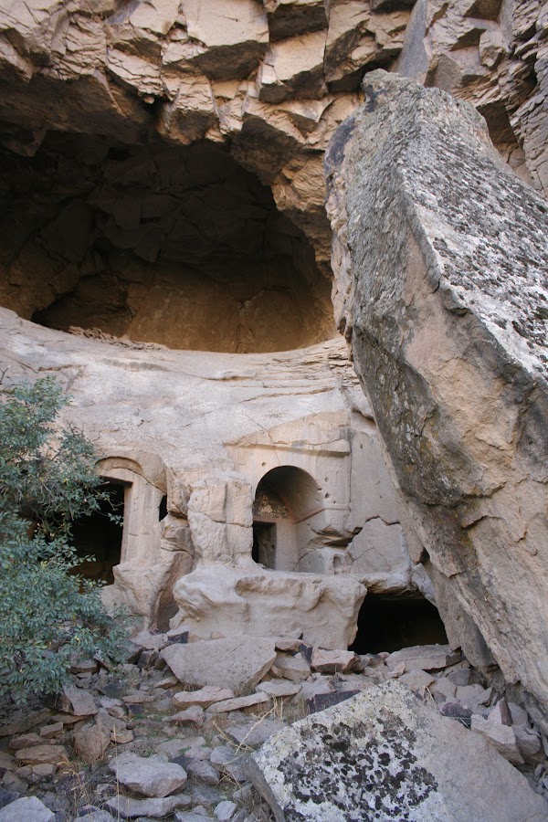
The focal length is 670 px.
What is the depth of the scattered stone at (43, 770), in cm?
361.5
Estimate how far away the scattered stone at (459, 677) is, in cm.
476.2
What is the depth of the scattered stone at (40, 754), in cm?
371.3
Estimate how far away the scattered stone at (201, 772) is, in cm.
358.4
